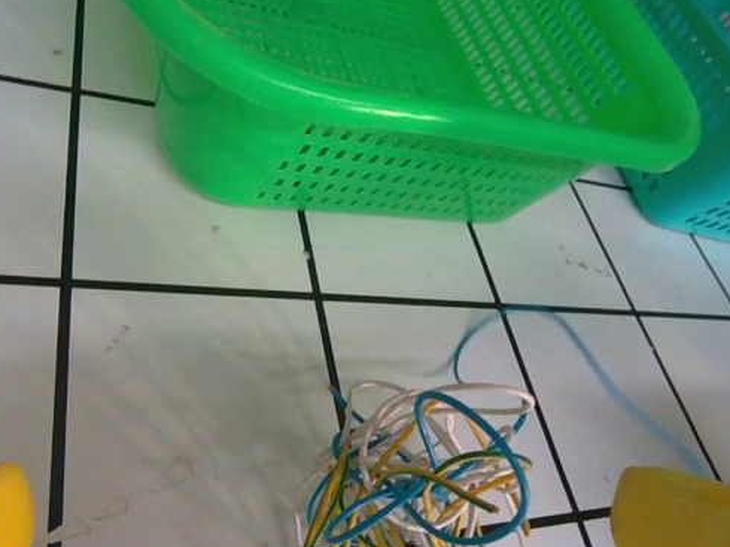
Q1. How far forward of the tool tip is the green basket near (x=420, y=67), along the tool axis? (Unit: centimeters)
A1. ~32.8 cm.

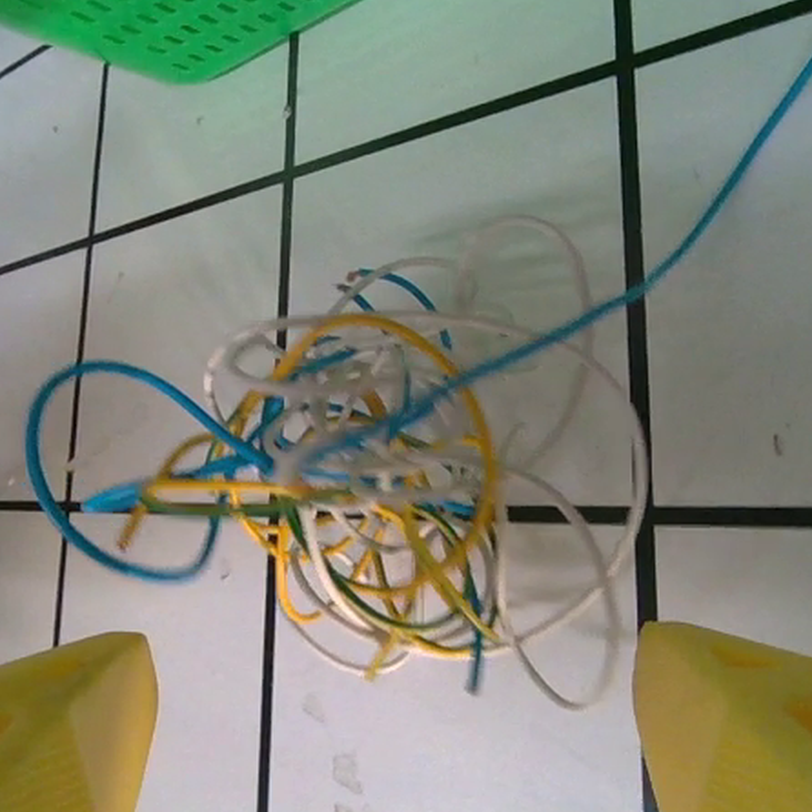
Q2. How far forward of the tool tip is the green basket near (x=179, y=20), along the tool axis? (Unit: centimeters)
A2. ~15.5 cm.

